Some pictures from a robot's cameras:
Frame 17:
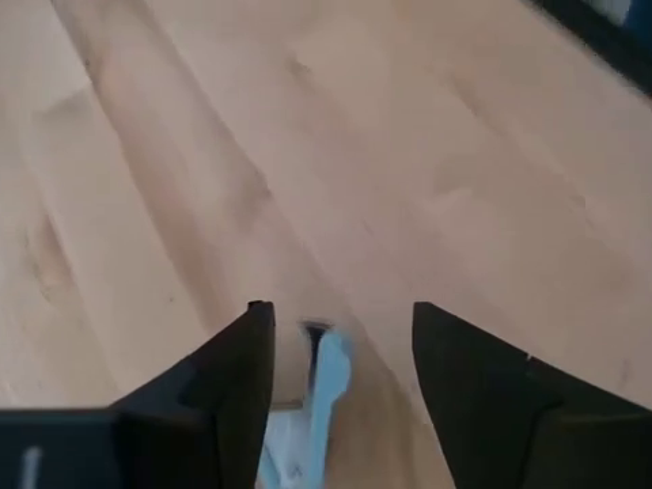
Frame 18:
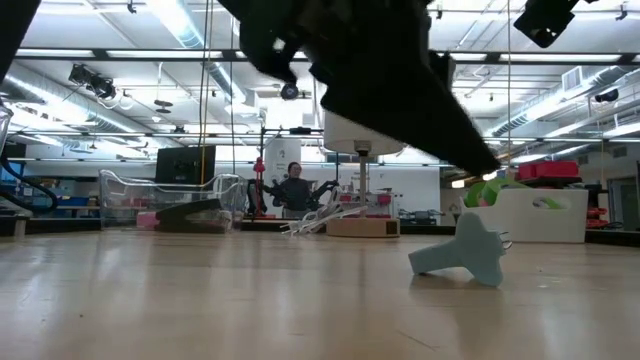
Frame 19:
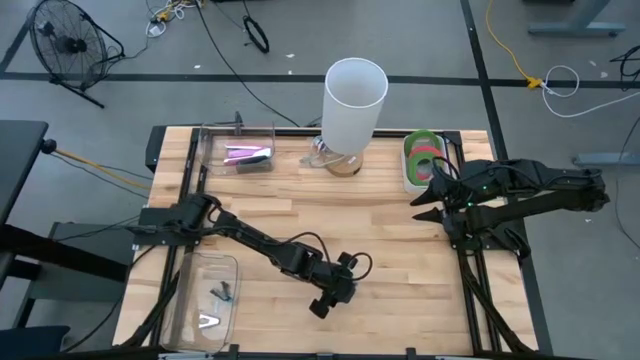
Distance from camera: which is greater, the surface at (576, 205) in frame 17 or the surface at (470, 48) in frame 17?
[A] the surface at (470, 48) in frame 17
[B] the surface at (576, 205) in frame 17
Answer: A
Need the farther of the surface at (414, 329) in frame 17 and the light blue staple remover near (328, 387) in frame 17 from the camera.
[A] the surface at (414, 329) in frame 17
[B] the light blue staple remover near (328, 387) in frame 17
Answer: B
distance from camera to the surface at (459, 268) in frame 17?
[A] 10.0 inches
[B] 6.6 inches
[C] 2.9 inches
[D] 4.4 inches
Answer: B
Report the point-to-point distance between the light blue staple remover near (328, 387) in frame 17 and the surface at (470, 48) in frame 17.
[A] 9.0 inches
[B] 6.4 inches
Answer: B
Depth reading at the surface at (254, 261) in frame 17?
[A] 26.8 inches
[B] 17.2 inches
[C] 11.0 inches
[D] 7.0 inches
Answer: D
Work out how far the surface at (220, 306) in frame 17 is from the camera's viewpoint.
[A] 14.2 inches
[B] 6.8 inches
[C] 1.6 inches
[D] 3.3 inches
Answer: B
